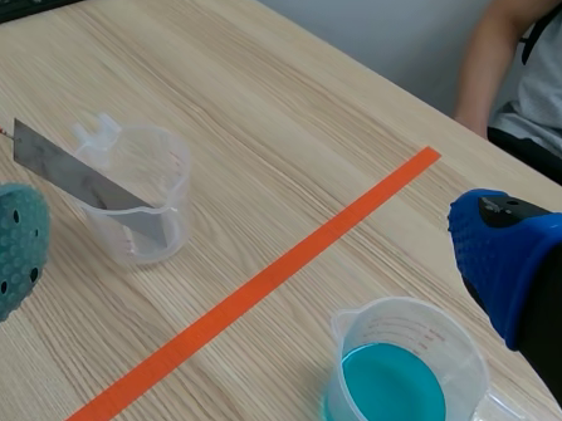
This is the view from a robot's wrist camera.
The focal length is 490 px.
Input: Camera distance of point [404, 114] (cm)?
Output: 57.2
Input: What distance separates point [332, 308] from point [404, 114] (cm)?
Output: 27.4
Input: Can you tell me which is farther away, point [332, 308] or point [341, 157]?
Output: point [341, 157]
Input: Is it more than 40 cm from the camera to point [543, 29]? True or false?
Output: True.
